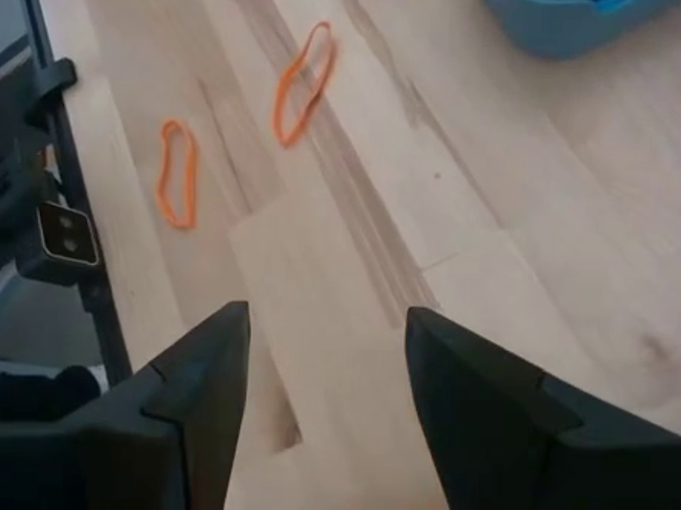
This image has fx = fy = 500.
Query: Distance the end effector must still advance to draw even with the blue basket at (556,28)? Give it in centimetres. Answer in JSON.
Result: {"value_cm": 15.3}
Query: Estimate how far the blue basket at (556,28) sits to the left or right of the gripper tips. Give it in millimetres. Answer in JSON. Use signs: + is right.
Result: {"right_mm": 115}
